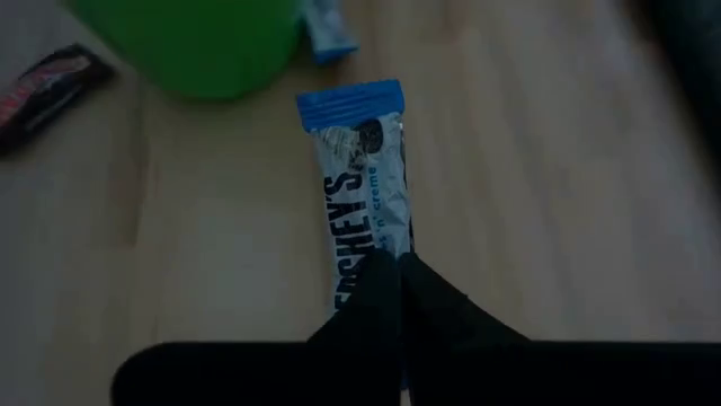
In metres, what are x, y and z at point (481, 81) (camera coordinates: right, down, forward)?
(0.086, -0.090, 0.264)

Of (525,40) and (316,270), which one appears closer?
(316,270)

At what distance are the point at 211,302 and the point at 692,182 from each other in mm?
321

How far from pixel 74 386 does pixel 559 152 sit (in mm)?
323

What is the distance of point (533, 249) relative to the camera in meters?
0.226

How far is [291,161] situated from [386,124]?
13.8cm

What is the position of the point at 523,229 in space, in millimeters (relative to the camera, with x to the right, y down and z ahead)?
(101, 15, 230)

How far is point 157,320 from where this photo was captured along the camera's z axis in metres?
0.206

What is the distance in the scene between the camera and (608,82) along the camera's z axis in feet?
0.879

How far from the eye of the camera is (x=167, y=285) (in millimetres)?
212

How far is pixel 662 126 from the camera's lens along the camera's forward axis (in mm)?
258

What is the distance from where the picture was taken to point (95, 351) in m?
0.200

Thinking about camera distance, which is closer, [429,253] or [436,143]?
[429,253]

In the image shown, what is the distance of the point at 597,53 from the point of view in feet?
0.905

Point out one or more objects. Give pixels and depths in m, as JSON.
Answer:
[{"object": "blue-and-white candy bar", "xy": [363, 218], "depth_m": 0.110}]

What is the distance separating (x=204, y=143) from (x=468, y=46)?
0.666 ft

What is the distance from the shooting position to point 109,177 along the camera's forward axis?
0.761 feet

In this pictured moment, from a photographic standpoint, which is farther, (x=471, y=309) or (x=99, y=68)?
(x=99, y=68)
